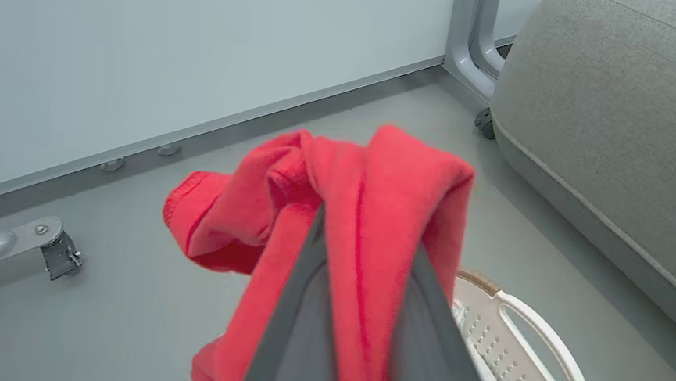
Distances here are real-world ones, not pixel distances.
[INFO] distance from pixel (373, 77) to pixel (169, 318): 52.7 cm
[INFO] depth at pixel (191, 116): 61.8 cm
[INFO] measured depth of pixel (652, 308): 49.8 cm
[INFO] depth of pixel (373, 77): 72.4 cm
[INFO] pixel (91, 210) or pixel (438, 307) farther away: pixel (91, 210)
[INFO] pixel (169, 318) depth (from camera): 51.1 cm
